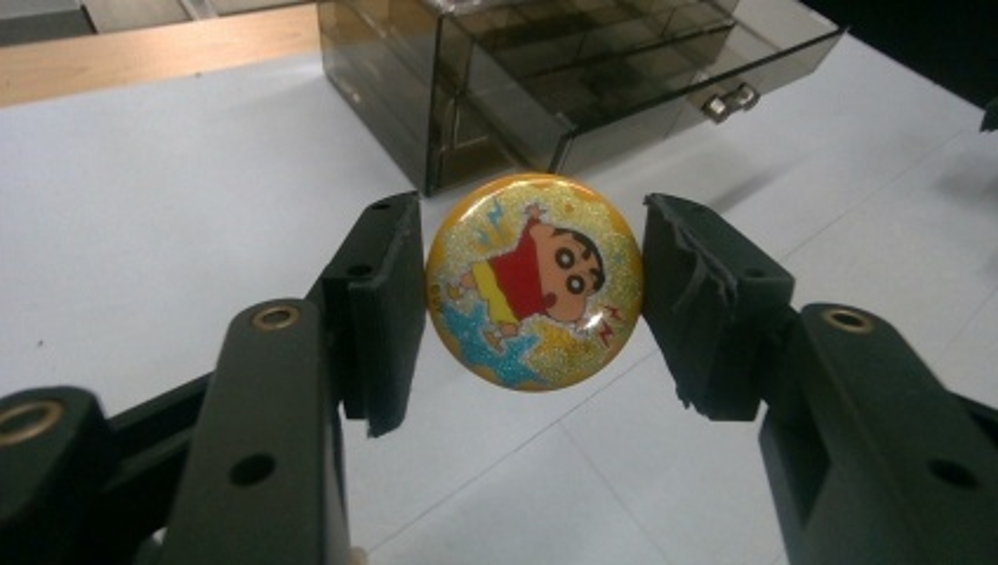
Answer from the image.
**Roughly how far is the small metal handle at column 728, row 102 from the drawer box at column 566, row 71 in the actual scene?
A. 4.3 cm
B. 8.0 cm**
B.

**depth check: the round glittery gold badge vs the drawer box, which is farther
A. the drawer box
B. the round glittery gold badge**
A.

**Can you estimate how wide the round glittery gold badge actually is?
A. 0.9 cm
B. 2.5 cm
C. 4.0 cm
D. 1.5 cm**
C.

